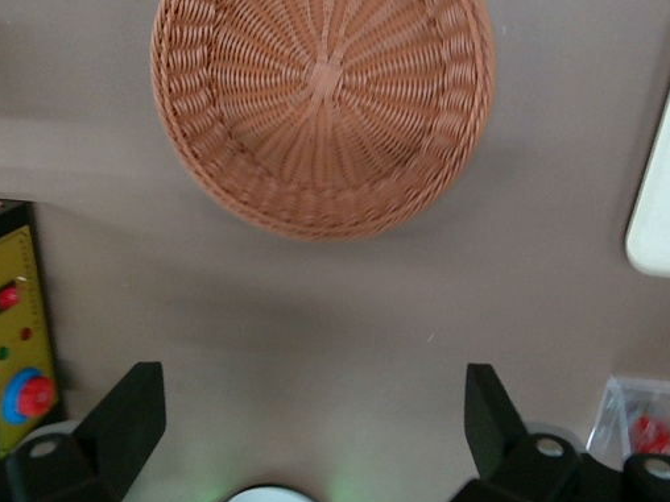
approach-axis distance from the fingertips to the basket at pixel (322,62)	33.0 cm
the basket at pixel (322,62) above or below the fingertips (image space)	above
